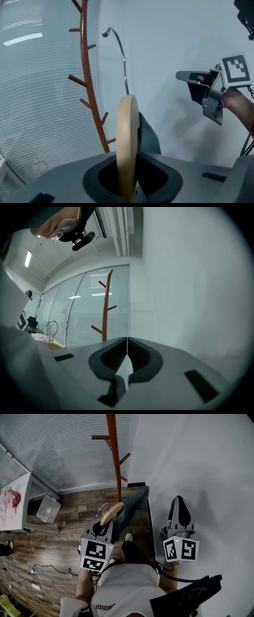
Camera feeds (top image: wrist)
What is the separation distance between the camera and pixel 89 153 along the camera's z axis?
606mm

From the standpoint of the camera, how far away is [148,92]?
22.81 inches

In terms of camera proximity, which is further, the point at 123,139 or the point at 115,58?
the point at 115,58

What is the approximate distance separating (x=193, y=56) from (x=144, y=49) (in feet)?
1.17

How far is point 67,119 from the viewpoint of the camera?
0.49 meters

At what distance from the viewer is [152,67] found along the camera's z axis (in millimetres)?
540

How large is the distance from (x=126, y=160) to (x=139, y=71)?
641mm

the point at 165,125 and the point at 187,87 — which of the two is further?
the point at 165,125

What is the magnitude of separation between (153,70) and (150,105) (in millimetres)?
259

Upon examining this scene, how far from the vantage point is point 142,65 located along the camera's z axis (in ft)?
1.96

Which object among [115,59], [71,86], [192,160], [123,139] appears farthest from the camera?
[115,59]

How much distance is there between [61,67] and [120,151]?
2.059 ft

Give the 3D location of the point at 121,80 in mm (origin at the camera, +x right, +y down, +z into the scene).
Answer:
(-44, -186, 698)

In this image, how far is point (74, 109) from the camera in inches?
20.39

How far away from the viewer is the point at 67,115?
48.7cm

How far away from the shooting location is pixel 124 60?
687mm

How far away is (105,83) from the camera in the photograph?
1.977 ft

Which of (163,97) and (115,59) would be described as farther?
(115,59)

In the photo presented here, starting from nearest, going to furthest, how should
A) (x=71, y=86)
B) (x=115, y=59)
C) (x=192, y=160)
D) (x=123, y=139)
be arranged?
(x=123, y=139) → (x=192, y=160) → (x=71, y=86) → (x=115, y=59)

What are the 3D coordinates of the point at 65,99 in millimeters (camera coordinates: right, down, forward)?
(-424, -21, 474)

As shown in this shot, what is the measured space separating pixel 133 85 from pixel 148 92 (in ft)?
0.53

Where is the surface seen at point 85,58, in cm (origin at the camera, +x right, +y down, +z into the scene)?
(-16.0, -17.0, 27.5)

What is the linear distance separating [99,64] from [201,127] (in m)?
0.76
